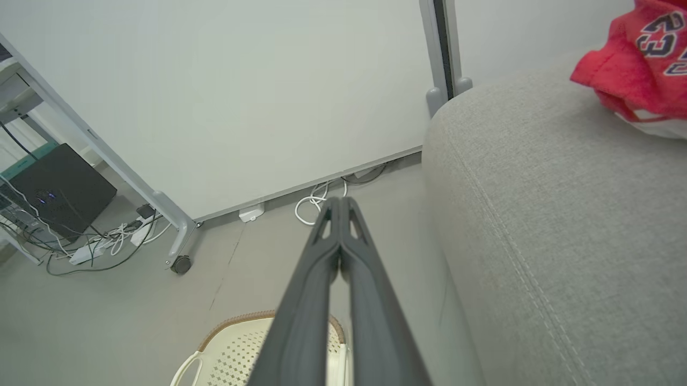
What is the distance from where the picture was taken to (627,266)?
150mm

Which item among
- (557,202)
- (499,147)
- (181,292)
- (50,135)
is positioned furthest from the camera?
(50,135)

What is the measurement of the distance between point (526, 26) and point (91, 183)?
2492mm

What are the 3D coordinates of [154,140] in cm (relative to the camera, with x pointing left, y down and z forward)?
(55.6, -15.4, 77.0)

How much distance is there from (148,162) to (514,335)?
3.255 ft

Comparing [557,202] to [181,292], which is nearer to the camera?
[557,202]

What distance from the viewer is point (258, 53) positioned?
2.049ft

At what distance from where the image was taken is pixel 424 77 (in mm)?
660

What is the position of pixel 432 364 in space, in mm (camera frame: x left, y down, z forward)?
(-160, 302, 450)

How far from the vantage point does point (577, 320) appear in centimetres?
15.3

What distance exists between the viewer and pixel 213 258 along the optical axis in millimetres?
896

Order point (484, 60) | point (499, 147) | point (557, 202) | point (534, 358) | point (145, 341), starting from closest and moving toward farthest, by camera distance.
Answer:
point (534, 358)
point (557, 202)
point (499, 147)
point (484, 60)
point (145, 341)

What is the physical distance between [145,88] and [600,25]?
112.7cm

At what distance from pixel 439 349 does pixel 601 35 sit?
0.792m

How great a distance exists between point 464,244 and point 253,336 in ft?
1.456

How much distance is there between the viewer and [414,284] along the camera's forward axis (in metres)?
0.569

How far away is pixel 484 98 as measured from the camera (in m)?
0.349

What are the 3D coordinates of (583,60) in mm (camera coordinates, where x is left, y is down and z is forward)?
(-198, -107, 203)

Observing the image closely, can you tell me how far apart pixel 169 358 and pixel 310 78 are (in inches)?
31.76

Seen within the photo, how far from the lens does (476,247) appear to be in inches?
9.78

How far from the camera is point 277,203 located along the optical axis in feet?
3.260

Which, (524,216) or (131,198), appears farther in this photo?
(131,198)

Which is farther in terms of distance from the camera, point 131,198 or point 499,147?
point 131,198
